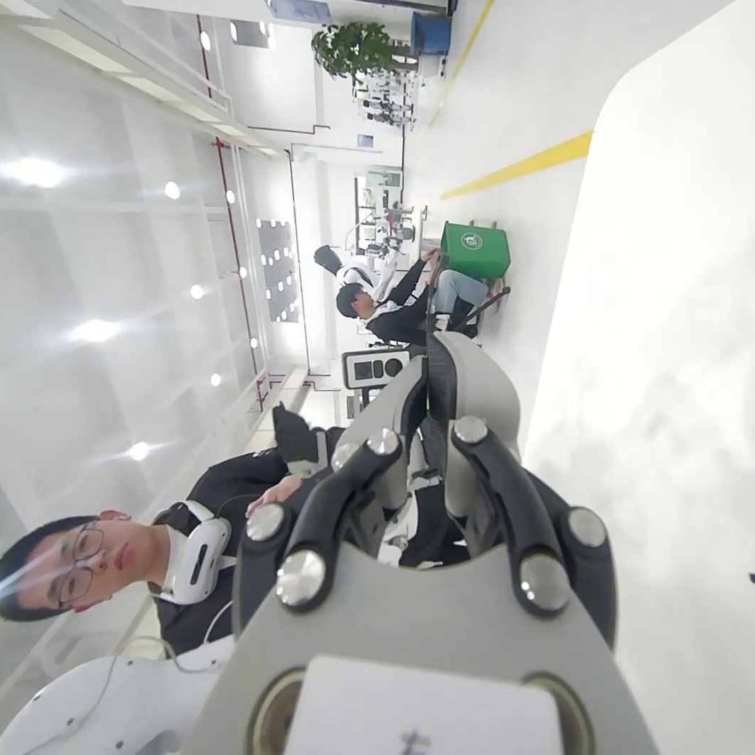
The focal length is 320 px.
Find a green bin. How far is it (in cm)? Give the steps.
Location: (479, 252)
Endpoints: (441, 247), (509, 256)
Size in pixels = √((509 - 441)² + (256 - 247)²) = 69 px
Actual size ≈ 48.9 cm
Depth = focal length · actual size / size in pixels = 320 · 48.9 / 69 = 226.8 cm
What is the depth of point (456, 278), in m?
2.138
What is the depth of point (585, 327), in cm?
37.3
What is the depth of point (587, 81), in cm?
147.0
